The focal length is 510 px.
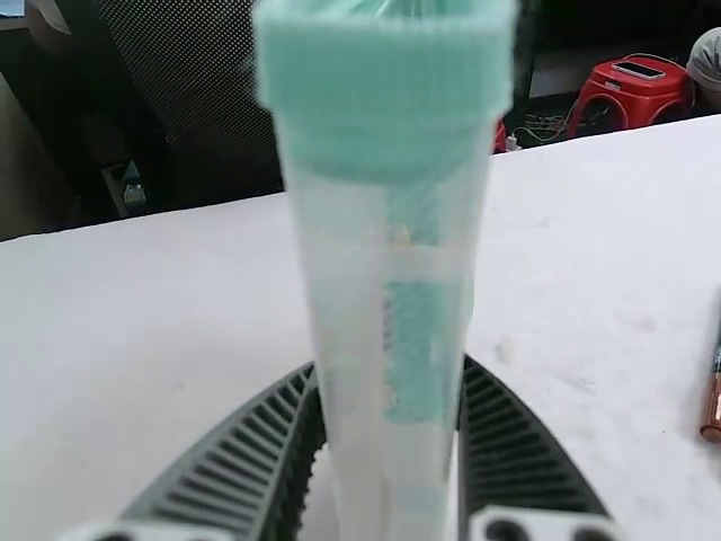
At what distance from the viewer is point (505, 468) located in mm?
87

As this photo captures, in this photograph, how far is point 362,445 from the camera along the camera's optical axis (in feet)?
0.368

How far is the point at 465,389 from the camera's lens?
11.5 cm

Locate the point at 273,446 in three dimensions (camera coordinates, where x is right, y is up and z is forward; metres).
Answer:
(-0.014, -0.033, 0.094)

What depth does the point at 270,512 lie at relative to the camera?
0.267 ft

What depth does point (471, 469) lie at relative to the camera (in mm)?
89

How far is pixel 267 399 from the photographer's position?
10.8 centimetres

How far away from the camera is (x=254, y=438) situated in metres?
0.094

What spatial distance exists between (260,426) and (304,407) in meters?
0.012

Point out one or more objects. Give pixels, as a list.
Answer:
- pouch (383,170)

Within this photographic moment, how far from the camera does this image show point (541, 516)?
73mm

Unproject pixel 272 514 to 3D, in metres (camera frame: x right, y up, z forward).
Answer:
(-0.012, -0.040, 0.082)
